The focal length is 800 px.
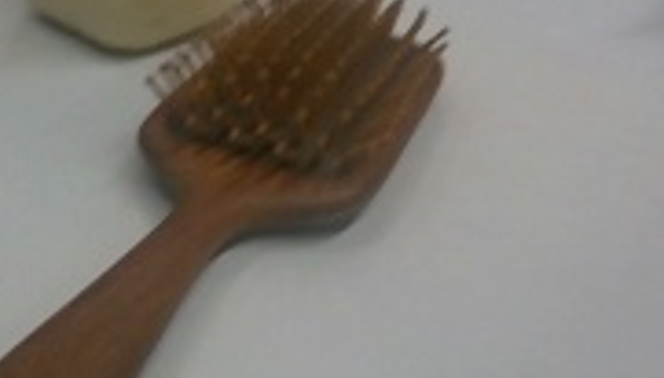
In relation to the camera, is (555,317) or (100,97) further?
(100,97)

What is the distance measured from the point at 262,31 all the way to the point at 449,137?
0.081 meters

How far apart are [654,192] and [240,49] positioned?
15.4 cm

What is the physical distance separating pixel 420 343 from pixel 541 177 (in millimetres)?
98

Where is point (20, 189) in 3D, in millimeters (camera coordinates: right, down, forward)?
(-102, 0, 251)

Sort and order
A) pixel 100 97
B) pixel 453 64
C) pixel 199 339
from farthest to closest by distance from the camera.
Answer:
pixel 453 64 → pixel 100 97 → pixel 199 339

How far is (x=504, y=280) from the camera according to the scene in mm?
244

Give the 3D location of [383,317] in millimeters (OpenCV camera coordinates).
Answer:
(14, 36, 225)

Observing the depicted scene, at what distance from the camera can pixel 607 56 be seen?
14.82 inches

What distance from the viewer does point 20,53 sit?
32.2 centimetres

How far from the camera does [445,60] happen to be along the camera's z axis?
0.357 metres

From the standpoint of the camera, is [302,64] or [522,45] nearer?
[302,64]

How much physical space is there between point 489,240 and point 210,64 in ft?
0.359

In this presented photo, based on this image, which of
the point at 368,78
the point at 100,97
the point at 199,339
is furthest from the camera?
the point at 100,97

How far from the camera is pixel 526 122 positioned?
1.049 ft

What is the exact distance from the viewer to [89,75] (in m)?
0.313

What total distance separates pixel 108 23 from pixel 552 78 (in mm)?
190

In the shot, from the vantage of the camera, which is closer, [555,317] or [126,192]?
[555,317]

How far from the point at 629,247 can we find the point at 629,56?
0.145 metres

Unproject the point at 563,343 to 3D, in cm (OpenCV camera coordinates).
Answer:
(6.3, 4.2, 22.7)

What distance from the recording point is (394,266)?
9.57 inches

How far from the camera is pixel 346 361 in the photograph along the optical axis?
21.1 cm

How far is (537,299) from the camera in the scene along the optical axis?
239mm
